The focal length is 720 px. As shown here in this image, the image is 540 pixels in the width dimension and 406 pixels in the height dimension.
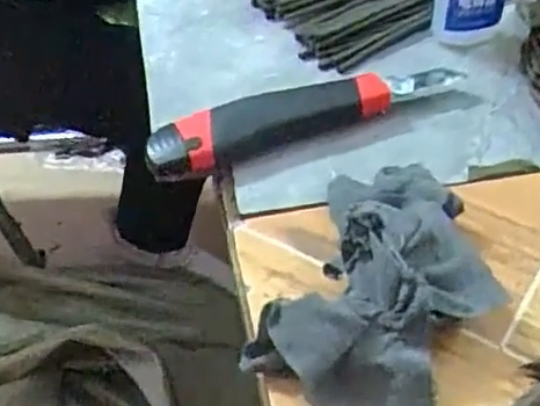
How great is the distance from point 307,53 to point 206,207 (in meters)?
0.607

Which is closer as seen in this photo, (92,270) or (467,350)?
(467,350)

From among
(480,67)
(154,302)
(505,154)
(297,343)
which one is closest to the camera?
(297,343)

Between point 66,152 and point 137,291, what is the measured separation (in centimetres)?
52.7

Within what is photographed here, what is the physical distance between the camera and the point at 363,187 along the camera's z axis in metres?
0.366

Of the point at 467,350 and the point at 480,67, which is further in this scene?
the point at 480,67

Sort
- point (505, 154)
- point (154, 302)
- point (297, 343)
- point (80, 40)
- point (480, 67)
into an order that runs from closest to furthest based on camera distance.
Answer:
point (297, 343)
point (505, 154)
point (480, 67)
point (80, 40)
point (154, 302)

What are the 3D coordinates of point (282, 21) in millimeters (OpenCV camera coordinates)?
(8, -122, 487)

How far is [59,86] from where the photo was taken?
0.843 meters

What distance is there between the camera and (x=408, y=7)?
48.4cm

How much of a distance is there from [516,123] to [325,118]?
109 millimetres

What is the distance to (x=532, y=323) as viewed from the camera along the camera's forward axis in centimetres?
31.6

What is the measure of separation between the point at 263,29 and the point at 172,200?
591 mm

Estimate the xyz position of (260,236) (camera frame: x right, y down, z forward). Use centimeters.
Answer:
(-0.5, 1.6, 35.5)

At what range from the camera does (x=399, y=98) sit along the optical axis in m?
0.417

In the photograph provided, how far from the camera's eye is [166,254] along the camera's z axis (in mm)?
1100

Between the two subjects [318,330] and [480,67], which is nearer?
[318,330]

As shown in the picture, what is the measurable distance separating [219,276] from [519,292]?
79.7cm

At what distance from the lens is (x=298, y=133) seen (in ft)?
1.323

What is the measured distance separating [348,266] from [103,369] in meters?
0.587

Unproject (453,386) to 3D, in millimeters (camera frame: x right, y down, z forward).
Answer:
(74, 74, 293)

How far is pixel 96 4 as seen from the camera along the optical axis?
1003 mm

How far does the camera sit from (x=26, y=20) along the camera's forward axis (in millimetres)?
755
